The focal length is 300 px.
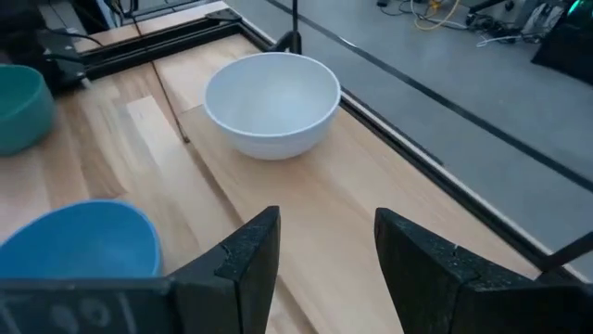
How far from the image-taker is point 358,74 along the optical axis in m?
2.133

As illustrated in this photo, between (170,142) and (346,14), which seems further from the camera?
(346,14)

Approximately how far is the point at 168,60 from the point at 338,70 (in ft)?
5.684

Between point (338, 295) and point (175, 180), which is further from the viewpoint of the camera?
point (175, 180)

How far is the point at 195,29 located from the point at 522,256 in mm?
701

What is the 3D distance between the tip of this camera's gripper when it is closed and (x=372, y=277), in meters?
0.188

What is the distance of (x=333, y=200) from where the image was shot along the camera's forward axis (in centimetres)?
32.3

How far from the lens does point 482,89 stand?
2.013 metres

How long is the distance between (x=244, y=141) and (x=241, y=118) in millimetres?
97

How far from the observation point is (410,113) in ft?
6.082

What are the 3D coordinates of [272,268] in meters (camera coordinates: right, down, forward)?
(-0.008, 0.030, 0.092)

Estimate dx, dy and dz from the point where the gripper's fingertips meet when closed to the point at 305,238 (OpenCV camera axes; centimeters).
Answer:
(-0.5, 4.9, 18.6)

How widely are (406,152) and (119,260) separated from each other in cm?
36.4

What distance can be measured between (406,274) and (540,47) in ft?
9.316

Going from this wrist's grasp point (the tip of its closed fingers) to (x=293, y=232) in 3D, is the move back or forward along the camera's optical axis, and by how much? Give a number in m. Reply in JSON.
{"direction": "forward", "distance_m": 0.190}

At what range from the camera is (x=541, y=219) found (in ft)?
4.543

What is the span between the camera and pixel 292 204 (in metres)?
0.320

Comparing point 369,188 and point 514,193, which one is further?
point 514,193

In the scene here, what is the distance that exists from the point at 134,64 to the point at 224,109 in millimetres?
334

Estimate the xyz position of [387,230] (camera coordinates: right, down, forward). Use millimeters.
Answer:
(27, 19, 93)

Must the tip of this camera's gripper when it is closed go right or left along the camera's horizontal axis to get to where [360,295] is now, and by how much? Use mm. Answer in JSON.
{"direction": "right", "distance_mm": 42}

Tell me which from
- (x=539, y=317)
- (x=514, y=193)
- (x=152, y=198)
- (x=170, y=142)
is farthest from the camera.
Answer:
(x=514, y=193)

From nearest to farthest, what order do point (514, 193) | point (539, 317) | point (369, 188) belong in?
1. point (539, 317)
2. point (369, 188)
3. point (514, 193)

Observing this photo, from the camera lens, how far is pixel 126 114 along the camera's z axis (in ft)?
1.589

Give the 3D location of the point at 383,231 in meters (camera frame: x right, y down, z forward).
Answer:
(0.027, 0.020, 0.097)

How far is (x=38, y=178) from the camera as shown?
401mm

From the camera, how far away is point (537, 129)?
5.796 feet
